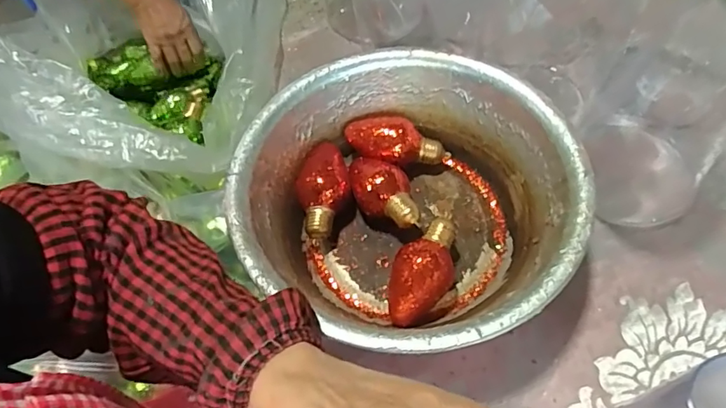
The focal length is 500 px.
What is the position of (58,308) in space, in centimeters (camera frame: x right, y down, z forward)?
(-17.0, 5.8, 28.0)

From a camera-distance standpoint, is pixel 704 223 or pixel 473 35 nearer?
pixel 704 223

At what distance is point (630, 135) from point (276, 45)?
416mm

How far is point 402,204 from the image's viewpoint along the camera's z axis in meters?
0.444

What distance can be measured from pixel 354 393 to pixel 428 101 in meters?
0.328

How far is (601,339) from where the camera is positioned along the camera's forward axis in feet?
1.383

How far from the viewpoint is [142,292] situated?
302mm

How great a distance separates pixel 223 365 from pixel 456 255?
26.3 cm

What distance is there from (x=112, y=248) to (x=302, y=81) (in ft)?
0.783

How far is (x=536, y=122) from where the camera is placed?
0.438 m

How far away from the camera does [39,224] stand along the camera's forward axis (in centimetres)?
28.4

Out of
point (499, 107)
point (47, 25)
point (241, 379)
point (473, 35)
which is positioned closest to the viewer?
point (241, 379)

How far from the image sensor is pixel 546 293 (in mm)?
345

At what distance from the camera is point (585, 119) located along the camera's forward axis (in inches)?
21.36

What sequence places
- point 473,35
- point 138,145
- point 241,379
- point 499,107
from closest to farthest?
point 241,379 → point 499,107 → point 138,145 → point 473,35

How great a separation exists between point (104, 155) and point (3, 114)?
127 mm

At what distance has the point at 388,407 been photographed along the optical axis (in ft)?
0.818

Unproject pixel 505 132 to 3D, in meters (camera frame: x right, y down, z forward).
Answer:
(0.135, -0.068, 0.476)

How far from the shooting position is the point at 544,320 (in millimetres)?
430

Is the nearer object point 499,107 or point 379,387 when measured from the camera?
point 379,387

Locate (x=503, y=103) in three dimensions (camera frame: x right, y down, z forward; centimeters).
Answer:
(13.0, -9.3, 46.3)

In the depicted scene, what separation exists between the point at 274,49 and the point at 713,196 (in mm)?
498

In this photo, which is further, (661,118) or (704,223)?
(661,118)
